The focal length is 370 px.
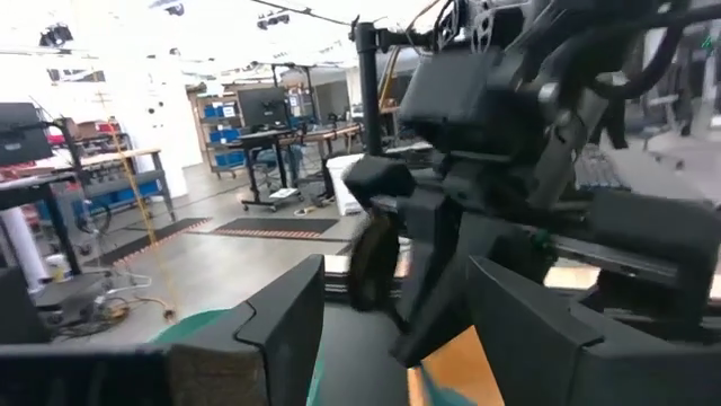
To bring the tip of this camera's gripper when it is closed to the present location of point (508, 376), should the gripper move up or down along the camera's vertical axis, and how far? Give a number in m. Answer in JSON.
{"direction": "down", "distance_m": 0.019}

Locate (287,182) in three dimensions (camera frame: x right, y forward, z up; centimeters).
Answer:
(-107.5, 517.6, 34.0)

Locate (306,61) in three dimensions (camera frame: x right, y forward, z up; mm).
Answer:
(-842, 5395, 2142)

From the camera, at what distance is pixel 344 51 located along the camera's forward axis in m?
5.46

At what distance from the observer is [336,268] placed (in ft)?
2.51

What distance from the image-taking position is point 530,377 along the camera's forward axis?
7.4 centimetres

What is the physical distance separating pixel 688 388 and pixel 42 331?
3.06m

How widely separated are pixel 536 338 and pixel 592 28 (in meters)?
0.16

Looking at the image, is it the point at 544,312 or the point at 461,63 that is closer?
the point at 544,312

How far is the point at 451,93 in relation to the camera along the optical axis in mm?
160

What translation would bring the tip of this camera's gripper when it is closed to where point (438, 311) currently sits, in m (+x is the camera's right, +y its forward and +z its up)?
(0.024, 0.058, -0.030)

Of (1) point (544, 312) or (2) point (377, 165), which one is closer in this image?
(1) point (544, 312)

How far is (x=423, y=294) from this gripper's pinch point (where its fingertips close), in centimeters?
7.6

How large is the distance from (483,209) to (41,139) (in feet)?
11.80

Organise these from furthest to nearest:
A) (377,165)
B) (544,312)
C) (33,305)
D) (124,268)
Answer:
(124,268), (33,305), (377,165), (544,312)

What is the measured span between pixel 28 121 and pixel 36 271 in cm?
118.6

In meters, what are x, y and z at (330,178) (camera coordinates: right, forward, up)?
(-0.416, 4.594, 0.344)

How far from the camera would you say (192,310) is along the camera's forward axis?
2.50 metres

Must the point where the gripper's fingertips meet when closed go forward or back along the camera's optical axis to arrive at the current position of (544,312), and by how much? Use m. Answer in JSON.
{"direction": "back", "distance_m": 0.039}

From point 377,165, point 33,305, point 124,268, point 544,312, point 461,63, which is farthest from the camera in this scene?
point 124,268

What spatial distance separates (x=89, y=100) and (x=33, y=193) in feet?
7.74

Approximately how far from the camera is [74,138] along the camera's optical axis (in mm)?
2794

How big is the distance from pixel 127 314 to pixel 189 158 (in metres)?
3.29

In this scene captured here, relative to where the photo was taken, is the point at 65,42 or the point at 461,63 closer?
the point at 461,63

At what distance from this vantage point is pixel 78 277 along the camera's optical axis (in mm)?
2911

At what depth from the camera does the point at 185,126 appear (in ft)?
17.32

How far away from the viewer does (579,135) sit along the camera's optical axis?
19.4 cm
